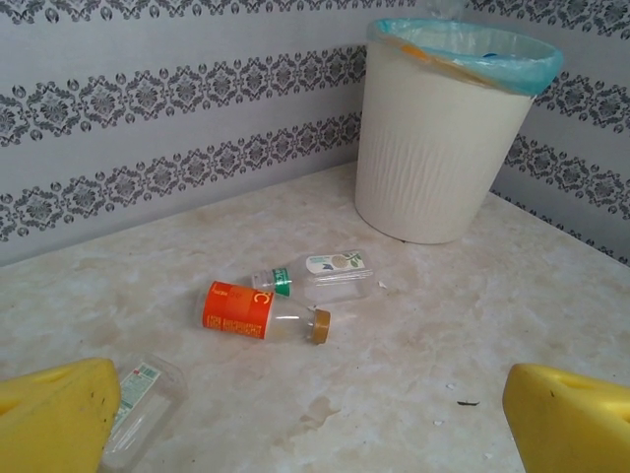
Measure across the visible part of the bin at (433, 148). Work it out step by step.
Real size: about 37.0 cm
Edge pixels: (450, 241), (466, 23)
Apparent size = sqrt((466 - 450)^2 + (241 - 23)^2) = 219 px
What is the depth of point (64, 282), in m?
0.537
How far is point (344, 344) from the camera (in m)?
0.486
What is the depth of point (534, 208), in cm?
81.6
